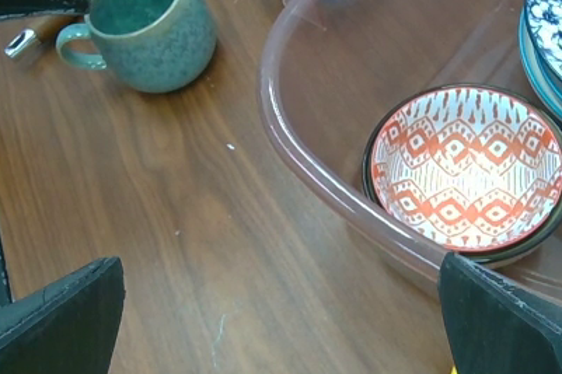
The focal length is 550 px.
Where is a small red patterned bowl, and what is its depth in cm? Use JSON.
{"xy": [464, 161], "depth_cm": 39.5}
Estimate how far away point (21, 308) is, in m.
0.10
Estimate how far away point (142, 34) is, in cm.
45.0
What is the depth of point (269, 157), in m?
0.47
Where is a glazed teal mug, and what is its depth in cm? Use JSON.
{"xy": [135, 3], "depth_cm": 52.0}
